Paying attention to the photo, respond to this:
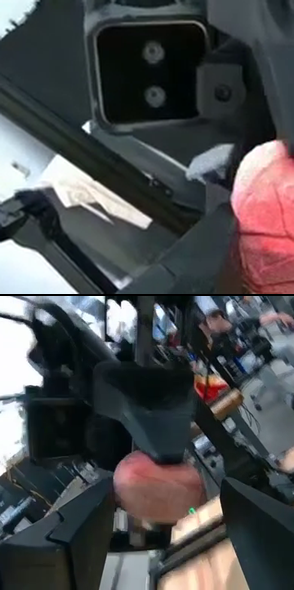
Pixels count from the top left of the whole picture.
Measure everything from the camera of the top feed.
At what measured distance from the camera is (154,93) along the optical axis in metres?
0.18

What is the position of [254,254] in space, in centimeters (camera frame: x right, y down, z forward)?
(2.2, 2.2, 9.7)

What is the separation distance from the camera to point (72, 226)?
1.89 meters

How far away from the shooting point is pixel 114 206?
6.367 ft

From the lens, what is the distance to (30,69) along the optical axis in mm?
3229

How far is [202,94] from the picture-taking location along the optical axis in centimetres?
16.7

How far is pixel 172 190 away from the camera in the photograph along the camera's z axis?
0.64 metres

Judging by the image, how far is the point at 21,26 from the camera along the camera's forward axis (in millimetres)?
3303

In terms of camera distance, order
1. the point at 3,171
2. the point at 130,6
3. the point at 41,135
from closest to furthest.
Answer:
the point at 130,6, the point at 41,135, the point at 3,171

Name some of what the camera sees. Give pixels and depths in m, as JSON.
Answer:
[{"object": "red rounded toy fruit", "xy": [288, 227], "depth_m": 0.095}]

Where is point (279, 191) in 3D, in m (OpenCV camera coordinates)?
(0.028, 0.009, 0.097)

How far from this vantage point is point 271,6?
0.13 m

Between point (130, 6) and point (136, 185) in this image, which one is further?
point (136, 185)

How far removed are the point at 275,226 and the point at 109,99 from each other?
9.8 centimetres

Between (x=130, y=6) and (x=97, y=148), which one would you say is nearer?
(x=130, y=6)

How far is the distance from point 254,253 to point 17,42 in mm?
3334
